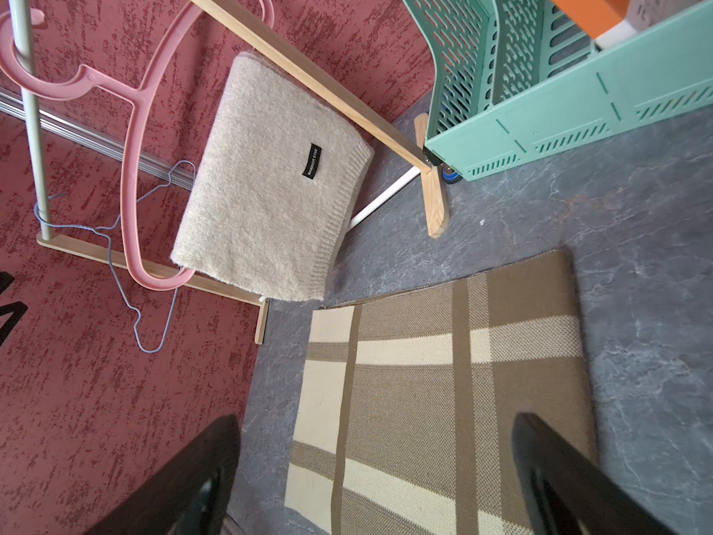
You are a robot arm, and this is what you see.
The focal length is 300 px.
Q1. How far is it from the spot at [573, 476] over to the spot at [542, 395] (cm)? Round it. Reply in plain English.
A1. ~21 centimeters

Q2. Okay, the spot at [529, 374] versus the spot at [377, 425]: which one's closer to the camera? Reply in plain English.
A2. Pretty sure it's the spot at [529, 374].

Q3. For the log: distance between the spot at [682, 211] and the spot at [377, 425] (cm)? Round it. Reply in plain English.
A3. The distance is about 36 centimeters.

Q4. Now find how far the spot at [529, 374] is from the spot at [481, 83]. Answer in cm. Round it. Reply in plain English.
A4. Approximately 36 centimeters.

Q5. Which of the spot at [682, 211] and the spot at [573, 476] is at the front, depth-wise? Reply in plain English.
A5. It looks like the spot at [573, 476] is nearer.

